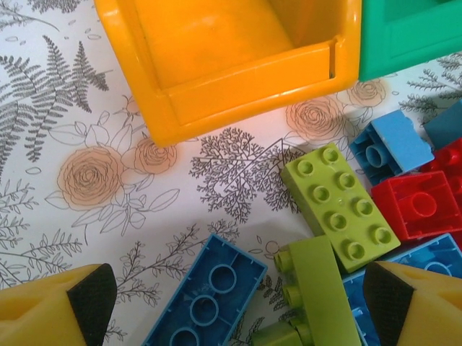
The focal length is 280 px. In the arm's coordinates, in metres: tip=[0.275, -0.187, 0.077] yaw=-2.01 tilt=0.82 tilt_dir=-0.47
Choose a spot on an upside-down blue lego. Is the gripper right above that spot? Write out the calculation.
Upside-down blue lego: at (206, 303)
Going straight down, the gripper lands at: (236, 278)
Gap right in the image ≈ -0.015 m
Gap up in the image ≈ -0.011 m
Image right, in the arm's axes = (cos(yaw), sin(yaw)) = (cos(-2.01), sin(-2.01)) = (-0.425, -0.905)
Image up, in the arm's axes = (-sin(yaw), cos(yaw)) = (0.905, -0.425)
Move = gap right × image right + gap up × image up = -0.015 × (-0.425, -0.905) + (-0.011) × (0.905, -0.425) = (-0.004, 0.018) m
Target = tip + move = (0.275, -0.187) + (-0.004, 0.018) = (0.271, -0.169) m
Length of the move = √((-0.004)² + 0.018²) = 0.018 m
Lined up (within 0.02 m)? 0.018 < 0.02, so yes
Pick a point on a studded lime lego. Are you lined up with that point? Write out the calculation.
Studded lime lego: at (339, 205)
Going straight down, the gripper lands at: (236, 278)
Gap right in the image ≈ 0.054 m
Gap up in the image ≈ 0.034 m
Image right, in the arm's axes = (cos(yaw), sin(yaw)) = (cos(-2.01), sin(-2.01)) = (-0.425, -0.905)
Image up, in the arm's axes = (-sin(yaw), cos(yaw)) = (0.905, -0.425)
Move = gap right × image right + gap up × image up = 0.054 × (-0.425, -0.905) + 0.034 × (0.905, -0.425) = (0.008, -0.063) m
Target = tip + move = (0.275, -0.187) + (0.008, -0.063) = (0.283, -0.250) m
Length of the move = √(0.008² + (-0.063)²) = 0.064 m
Lined up (within 0.02 m)? 0.064 ≥ 0.02, so no
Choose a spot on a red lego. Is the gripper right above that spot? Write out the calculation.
Red lego: at (422, 205)
Going straight down, the gripper lands at: (236, 278)
Gap right in the image ≈ 0.097 m
Gap up in the image ≈ 0.033 m
Image right, in the arm's axes = (cos(yaw), sin(yaw)) = (cos(-2.01), sin(-2.01)) = (-0.425, -0.905)
Image up, in the arm's axes = (-sin(yaw), cos(yaw)) = (0.905, -0.425)
Move = gap right × image right + gap up × image up = 0.097 × (-0.425, -0.905) + 0.033 × (0.905, -0.425) = (-0.011, -0.102) m
Target = tip + move = (0.275, -0.187) + (-0.011, -0.102) = (0.264, -0.289) m
Length of the move = √((-0.011)² + (-0.102)²) = 0.103 m
Lined up (within 0.02 m)? 0.103 ≥ 0.02, so no
